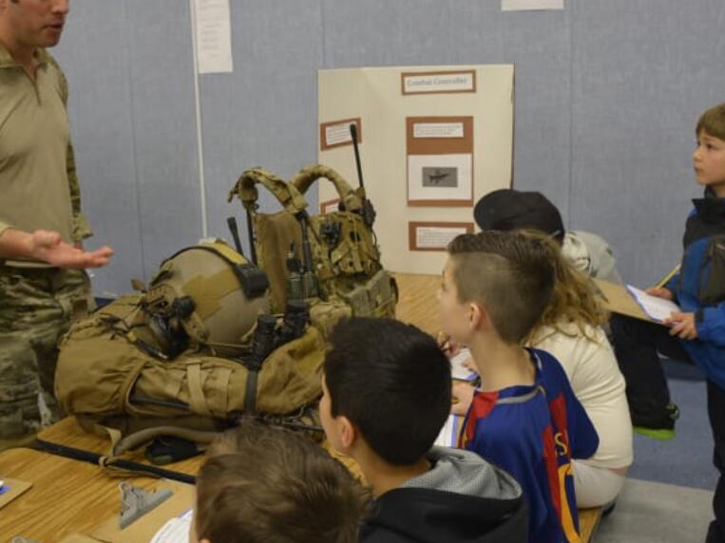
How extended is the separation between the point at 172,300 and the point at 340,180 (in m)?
0.83

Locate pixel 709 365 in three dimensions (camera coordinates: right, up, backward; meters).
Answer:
(0.91, -0.25, -2.46)

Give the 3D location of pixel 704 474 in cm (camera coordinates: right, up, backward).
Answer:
(118, -70, -323)

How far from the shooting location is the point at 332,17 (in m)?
4.49

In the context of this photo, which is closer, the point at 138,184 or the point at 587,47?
the point at 587,47

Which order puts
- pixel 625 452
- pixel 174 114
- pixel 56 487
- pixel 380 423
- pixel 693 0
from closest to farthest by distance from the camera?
pixel 380 423 → pixel 56 487 → pixel 625 452 → pixel 693 0 → pixel 174 114

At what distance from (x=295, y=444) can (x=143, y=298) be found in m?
1.01

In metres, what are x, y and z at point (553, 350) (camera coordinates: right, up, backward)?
(0.43, -0.18, -2.10)

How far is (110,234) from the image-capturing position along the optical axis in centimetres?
540

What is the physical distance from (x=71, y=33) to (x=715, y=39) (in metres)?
3.48

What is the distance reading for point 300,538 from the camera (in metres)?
1.08

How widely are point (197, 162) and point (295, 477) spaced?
412 centimetres

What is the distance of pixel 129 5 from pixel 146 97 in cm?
52

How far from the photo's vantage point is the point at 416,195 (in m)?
3.25

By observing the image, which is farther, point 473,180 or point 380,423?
point 473,180

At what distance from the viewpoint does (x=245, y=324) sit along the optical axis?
210 cm

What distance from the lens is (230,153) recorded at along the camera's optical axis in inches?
194

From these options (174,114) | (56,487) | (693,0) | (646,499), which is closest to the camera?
(56,487)

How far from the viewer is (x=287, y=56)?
4653mm

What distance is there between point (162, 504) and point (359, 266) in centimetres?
105

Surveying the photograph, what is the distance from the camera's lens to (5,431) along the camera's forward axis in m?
2.38

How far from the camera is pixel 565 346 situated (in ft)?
6.92
